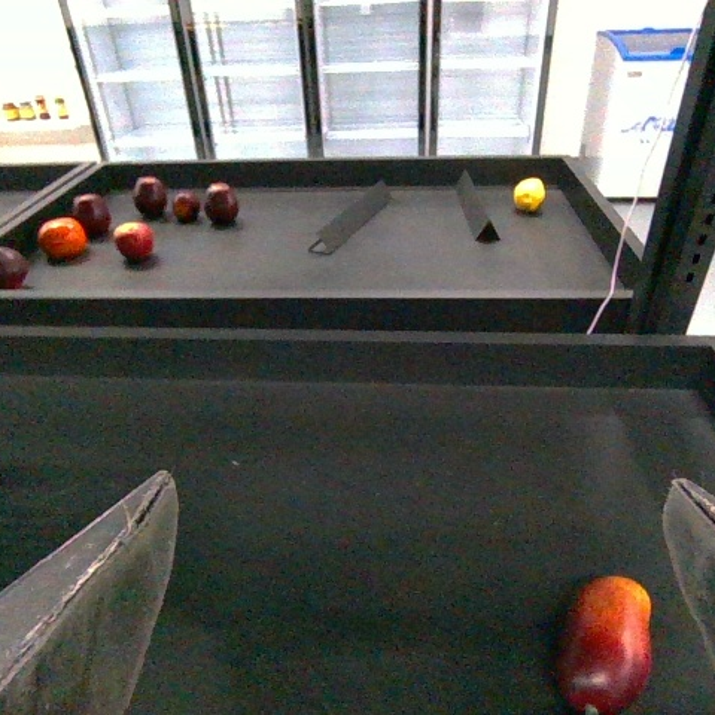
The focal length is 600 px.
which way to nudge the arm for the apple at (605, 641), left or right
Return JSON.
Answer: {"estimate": "right"}
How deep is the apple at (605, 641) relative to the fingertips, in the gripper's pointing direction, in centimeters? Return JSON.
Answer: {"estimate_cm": 20}
